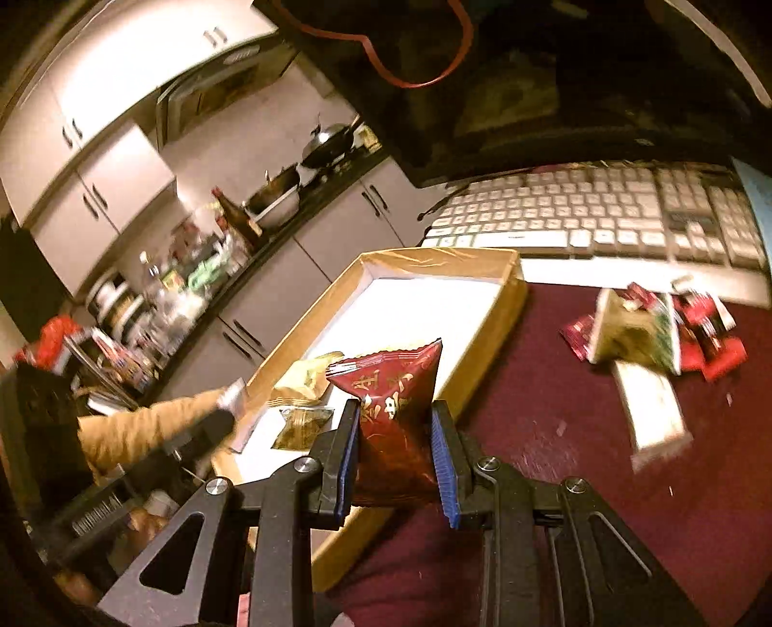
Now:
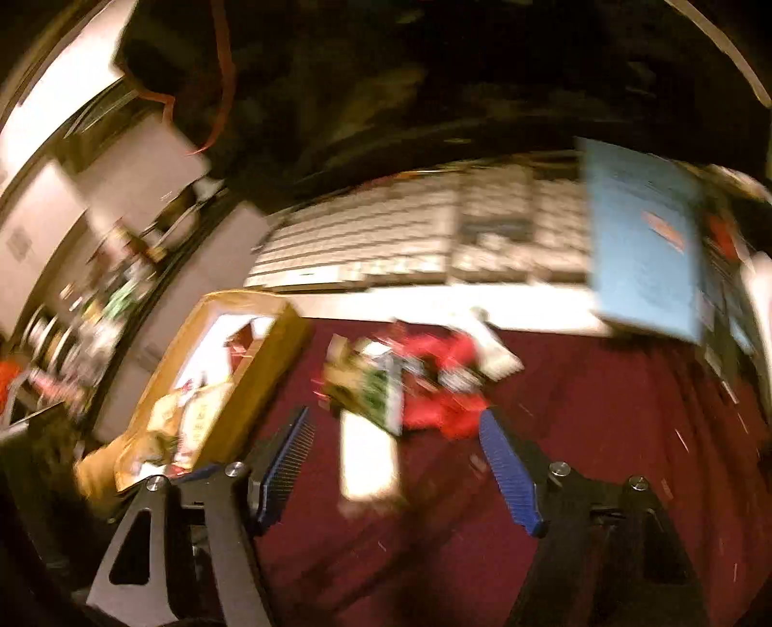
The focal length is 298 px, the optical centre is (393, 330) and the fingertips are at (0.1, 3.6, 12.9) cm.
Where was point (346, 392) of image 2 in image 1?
[637, 333]
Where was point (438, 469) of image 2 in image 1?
[704, 407]
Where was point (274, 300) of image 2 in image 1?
[500, 253]
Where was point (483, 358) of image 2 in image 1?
[721, 314]
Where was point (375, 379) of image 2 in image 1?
[662, 322]
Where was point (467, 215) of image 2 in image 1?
[669, 205]
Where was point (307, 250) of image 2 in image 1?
[504, 217]
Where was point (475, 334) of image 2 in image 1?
[711, 297]
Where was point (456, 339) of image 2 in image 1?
[702, 298]
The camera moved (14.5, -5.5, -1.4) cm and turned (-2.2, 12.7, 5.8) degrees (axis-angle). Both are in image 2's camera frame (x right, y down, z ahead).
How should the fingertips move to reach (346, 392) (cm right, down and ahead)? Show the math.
Same point in image 1: (637, 333)
Lens distortion: too large to triangulate
Depth by eye ~ 17.9 cm
Right of the camera = (x - centre x) * depth / focal length = (346 - 393) * 17.9 / 298 = -2.8 cm
Down from the camera = (y - centre y) * depth / focal length = (392 - 330) * 17.9 / 298 = 3.7 cm
Offset = (right, down, depth) - fingertips = (-2.8, 3.7, 17.9) - (0.1, 3.6, 12.9) = (-2.9, 0.1, 5.0) cm
Between the fingers? no
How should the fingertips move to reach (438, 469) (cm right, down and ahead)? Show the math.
Same point in image 1: (704, 407)
Lens distortion: too large to triangulate
Depth by eye ~ 15.7 cm
Right of the camera ~ 2.6 cm
Down from the camera ~ 8.0 cm
Offset = (right, down, depth) - fingertips = (2.6, 8.0, 15.7) - (0.1, 3.6, 12.9) = (2.5, 4.4, 2.8) cm
Between the fingers? no
